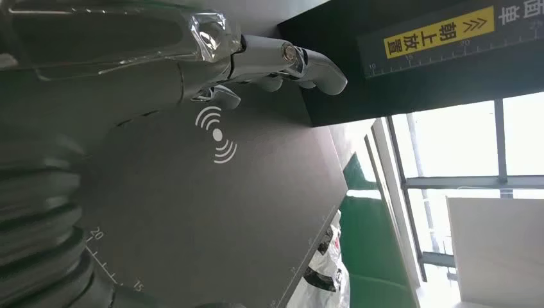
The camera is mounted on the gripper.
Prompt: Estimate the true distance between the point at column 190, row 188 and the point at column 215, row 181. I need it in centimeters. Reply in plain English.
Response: The direct distance between the point at column 190, row 188 and the point at column 215, row 181 works out to 2.4 centimeters.

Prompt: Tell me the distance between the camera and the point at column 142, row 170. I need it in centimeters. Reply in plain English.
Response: The camera is separated from the point at column 142, row 170 by 17.7 centimeters.

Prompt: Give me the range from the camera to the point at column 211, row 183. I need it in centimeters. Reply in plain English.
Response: The point at column 211, row 183 is at a depth of 22.2 centimeters.

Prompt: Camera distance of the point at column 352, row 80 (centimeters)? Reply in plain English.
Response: Relative to the camera, the point at column 352, row 80 sits at a depth of 28.2 centimeters.

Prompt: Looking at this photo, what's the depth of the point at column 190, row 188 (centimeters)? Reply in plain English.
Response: From the viewpoint of this photo, the point at column 190, row 188 is 20.6 centimeters away.

